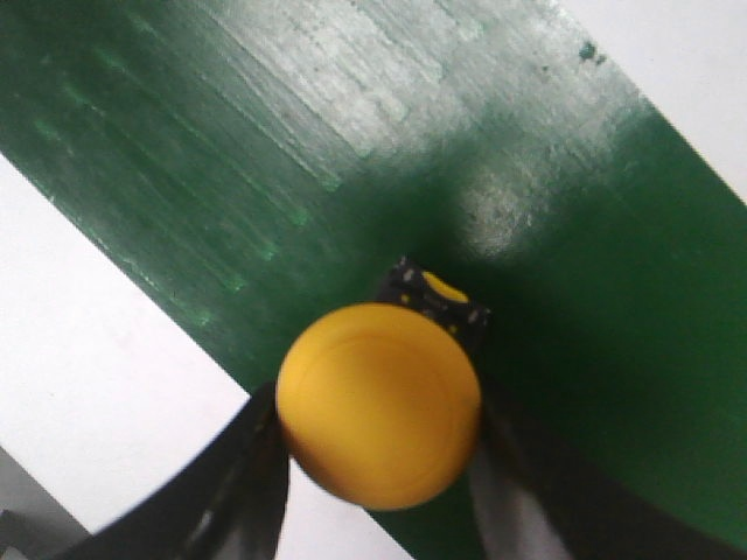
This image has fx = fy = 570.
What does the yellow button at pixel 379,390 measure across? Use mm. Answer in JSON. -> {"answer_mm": 36}
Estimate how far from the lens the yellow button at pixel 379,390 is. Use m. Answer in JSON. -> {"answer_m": 0.10}
